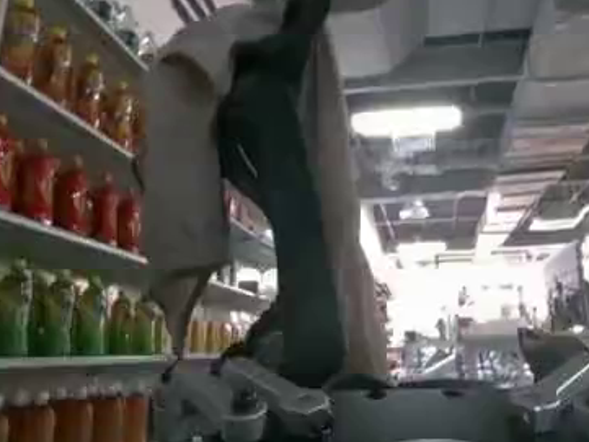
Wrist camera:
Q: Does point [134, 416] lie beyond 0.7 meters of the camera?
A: yes
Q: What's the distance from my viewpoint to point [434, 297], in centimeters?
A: Estimated at 674.4 centimeters.
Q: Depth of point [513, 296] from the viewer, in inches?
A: The depth is 255.0 inches.
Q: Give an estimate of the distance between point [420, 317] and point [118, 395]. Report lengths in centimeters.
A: Around 571.5 centimeters, point to point.
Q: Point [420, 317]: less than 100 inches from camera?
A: no
